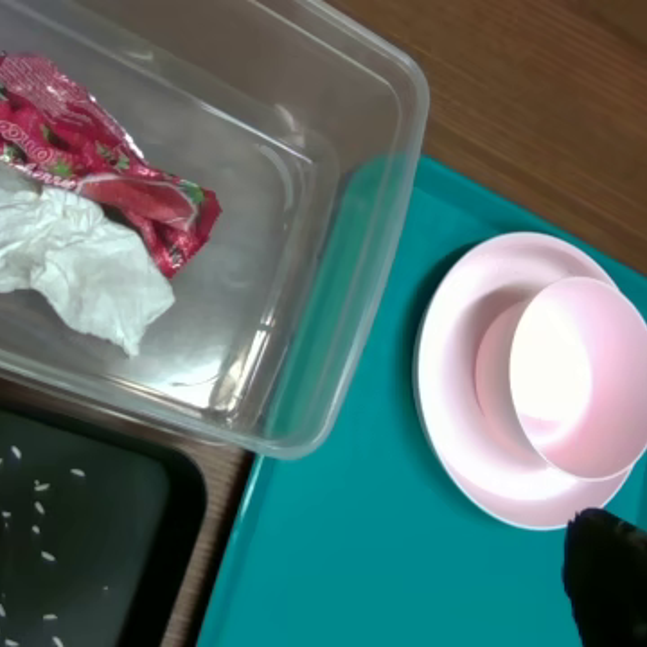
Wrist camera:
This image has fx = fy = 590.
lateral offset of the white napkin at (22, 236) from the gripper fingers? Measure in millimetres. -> Best guess: 117 mm to the left.
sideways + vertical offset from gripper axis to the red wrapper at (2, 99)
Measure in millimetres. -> The in-plane displacement from the gripper axis to the red wrapper at (2, 99) amounts to 124 mm to the left and 50 mm up.
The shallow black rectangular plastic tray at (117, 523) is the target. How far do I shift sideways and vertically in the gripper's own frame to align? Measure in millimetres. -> Go 85 mm to the left and 145 mm down.
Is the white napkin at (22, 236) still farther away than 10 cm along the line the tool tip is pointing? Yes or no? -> Yes.
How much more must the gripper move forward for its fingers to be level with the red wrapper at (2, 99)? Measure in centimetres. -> Estimated 19.8 cm.
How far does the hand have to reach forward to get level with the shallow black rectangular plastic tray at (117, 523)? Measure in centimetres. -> Estimated 14.7 cm.
